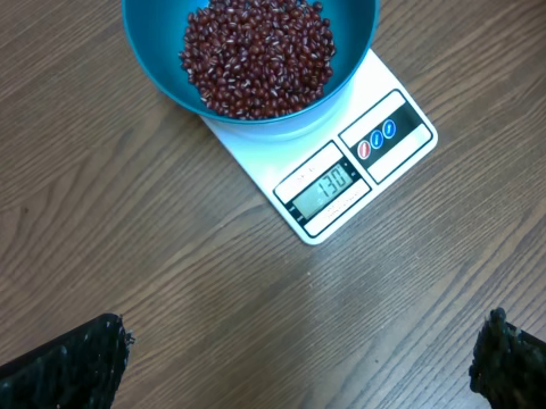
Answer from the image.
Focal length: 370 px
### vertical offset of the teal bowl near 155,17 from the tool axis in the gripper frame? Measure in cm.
7.8 centimeters up

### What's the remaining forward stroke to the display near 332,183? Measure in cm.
22.2 centimeters

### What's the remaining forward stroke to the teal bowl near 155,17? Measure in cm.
22.2 centimeters

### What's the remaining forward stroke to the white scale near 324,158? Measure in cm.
22.8 centimeters

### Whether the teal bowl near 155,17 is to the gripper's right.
Nope

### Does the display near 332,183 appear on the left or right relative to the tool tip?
Right

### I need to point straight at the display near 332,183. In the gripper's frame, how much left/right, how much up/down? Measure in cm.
2.2 centimeters right, 5.0 centimeters down

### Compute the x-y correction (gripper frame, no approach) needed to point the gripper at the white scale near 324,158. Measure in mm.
15 millimeters right, 30 millimeters down

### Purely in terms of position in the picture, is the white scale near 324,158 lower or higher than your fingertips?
Higher

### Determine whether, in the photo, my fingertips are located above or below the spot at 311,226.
Below

